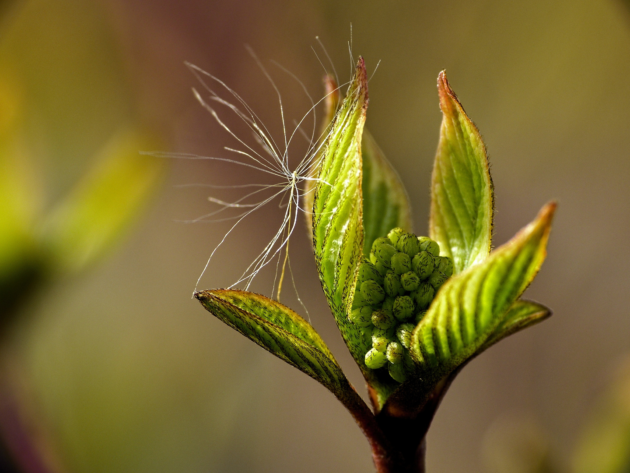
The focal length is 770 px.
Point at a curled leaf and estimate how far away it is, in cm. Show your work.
Pixel: (345, 222)
Edges: (360, 58), (380, 398)
Size in the image = √((380 − 360)² + (398 − 58)²) = 341 px
True size ≈ 2.3 cm
Distance = focal length × true size / size in the image = 770 × 2.3 / 341 = 5.2 cm
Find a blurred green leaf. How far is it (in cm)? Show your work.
Pixel: (461, 186)
Edges: (442, 71), (465, 267)
Size in the image = √((465 − 442)² + (267 − 71)²) = 197 px
True size ≈ 1.5 cm
Distance = focal length × true size / size in the image = 770 × 1.5 / 197 = 5.9 cm
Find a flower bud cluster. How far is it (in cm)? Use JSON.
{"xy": [396, 296], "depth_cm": 5.5}
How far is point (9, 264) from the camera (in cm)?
8.7
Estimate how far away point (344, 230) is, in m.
0.052
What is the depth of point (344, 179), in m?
0.052
